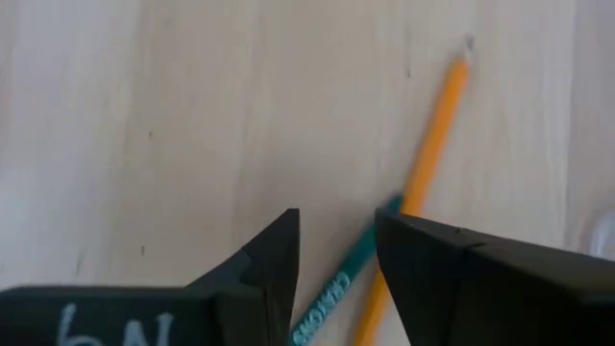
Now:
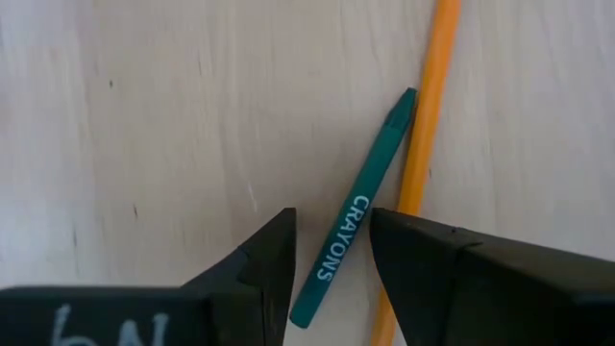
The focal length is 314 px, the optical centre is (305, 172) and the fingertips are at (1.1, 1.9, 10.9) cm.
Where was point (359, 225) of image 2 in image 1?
[338, 302]
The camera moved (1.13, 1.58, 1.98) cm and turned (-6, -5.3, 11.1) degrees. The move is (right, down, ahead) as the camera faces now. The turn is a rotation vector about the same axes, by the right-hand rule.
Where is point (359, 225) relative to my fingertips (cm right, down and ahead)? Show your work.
In image 1: (338, 302)
Lens distortion: small
Corrected for the turn = (338, 302) rotated by (6, 5.3, -11.1) degrees = (387, 256)
Parallax in y = 256 - 225 = 31 px
Pixels from centre = 256 - 172 = 84 px
Depth = (focal length * move down - pixels from centre * move ahead) / parallax = (314 * 1.58 - 84 * 1.98) / 31 = (496.12 - 166.32) / 31 = 329.8 / 31 = 10.6 cm
Right of the camera = (x - centre x) * depth / focal length = (359 - 305) * 10.6 / 314 = 1.8 cm
Down from the camera = (y - centre y) * depth / focal length = (225 - 172) * 10.6 / 314 = 1.8 cm
Offset = (right, down, depth) - fingertips = (1.8, 1.8, 10.6) - (1.1, 1.9, 10.9) = (0.7, -0.1, -0.3) cm
Would closing now pinch that exact spot? yes
